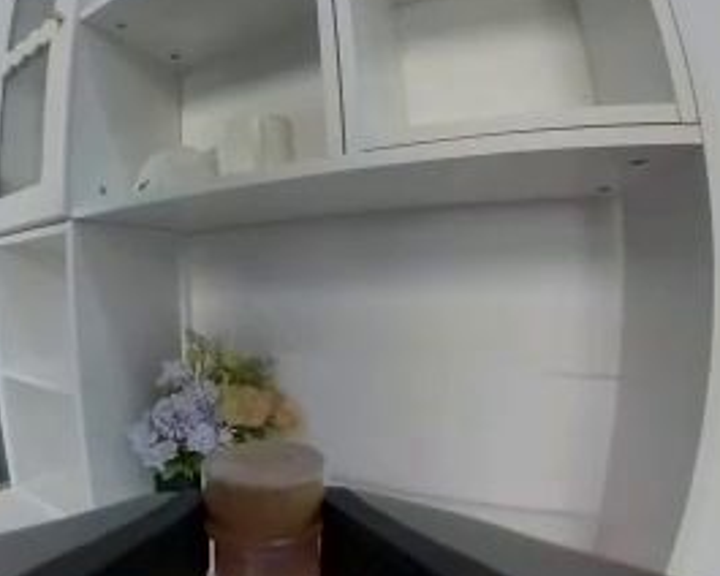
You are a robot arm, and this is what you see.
depth from camera for pixel (39,517)
Answer:
about 0.507m
is pixel (150,436) more distant from the lens than pixel (452,343)
Answer:
no
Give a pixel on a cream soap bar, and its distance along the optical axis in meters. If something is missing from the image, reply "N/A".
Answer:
N/A
Do you see a tan cap anywhere?
Answer:
yes
